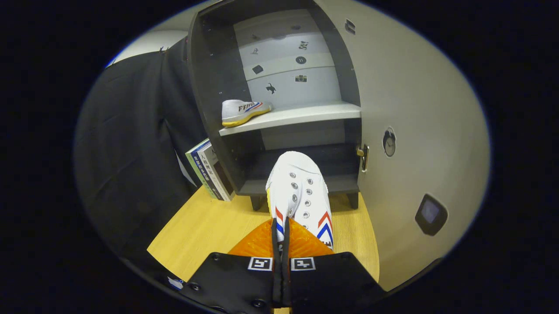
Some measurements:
Query: What distance separates the spot at (x=355, y=176) from the camera? Tell me briefly.
Result: Approximately 323mm.
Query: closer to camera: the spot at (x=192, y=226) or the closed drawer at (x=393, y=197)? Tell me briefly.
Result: I don't see a closed drawer.
Query: dist the yellow sole at (x=236, y=123) to the spot at (x=215, y=93)? Tell me briefly.
Result: I get 122mm.
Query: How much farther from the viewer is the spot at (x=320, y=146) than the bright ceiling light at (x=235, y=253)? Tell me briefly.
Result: There isn't a bright ceiling light in this view.
Query: camera to the brass door latch at (x=363, y=155) distance pls
Tell me briefly.
Result: About 242mm.
Query: Find the distance between the spot at (x=226, y=255) and the spot at (x=329, y=173). Tell me briefly.
Result: About 333mm.
